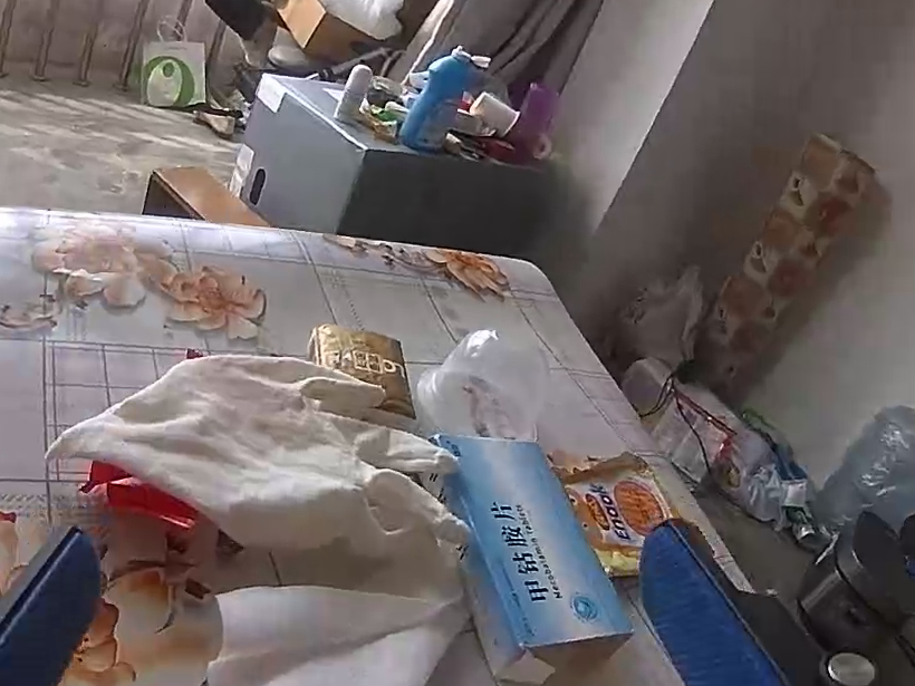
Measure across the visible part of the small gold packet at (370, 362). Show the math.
True span ≈ 6.9 cm
Opposite edges: (319, 326), (410, 390)
Span in pixels = √((410 − 319)² + (390 − 326)²) = 111 px
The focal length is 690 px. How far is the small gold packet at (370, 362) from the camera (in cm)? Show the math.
Distance = focal length × true span / span in pixels = 690 × 6.9 / 111 = 42.9 cm
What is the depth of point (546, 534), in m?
0.327
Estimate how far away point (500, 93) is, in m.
1.495
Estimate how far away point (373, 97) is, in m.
1.301
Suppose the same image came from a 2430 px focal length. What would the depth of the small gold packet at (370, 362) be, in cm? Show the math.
Distance = focal length × true span / span in pixels = 2430 × 6.9 / 111 = 151.1 cm
